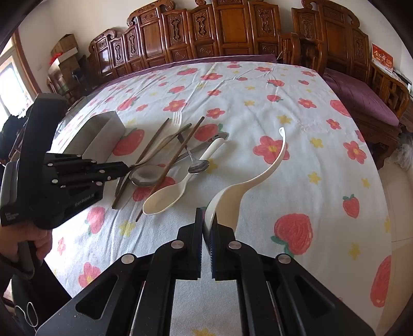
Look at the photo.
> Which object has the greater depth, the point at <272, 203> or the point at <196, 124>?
the point at <196, 124>
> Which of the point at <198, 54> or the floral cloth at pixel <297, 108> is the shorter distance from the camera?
the floral cloth at pixel <297, 108>
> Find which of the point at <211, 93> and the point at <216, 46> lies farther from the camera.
the point at <216, 46>
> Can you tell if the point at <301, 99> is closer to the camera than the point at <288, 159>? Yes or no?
no
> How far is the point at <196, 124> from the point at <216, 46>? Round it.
109 cm
